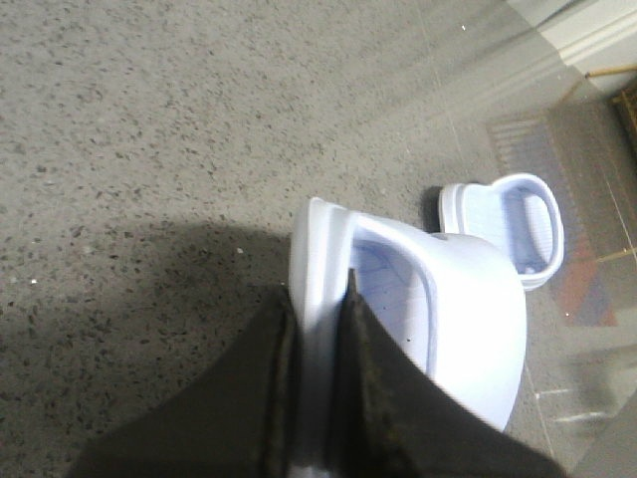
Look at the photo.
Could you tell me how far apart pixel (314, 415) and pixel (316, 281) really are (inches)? roughly 1.2 inches
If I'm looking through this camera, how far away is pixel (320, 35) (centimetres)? Approximately 35.6 centimetres.
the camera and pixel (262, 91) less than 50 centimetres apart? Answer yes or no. yes
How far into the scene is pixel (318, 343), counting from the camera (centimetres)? I'd estimate 11.4 centimetres.
